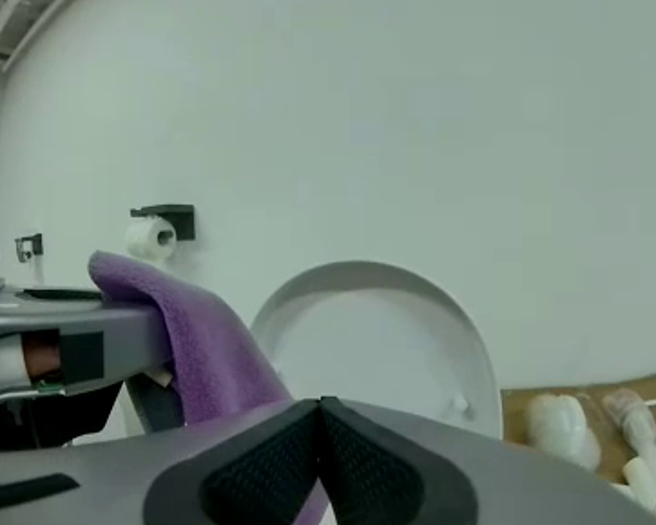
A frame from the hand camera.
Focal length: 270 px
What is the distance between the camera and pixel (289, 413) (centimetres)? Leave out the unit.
9.4
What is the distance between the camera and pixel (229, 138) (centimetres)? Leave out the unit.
63.9
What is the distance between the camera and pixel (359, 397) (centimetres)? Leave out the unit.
33.6
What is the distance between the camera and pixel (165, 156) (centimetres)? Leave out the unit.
70.2
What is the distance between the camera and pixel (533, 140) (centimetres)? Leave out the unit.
46.1
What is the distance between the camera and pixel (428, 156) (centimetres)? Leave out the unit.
52.5
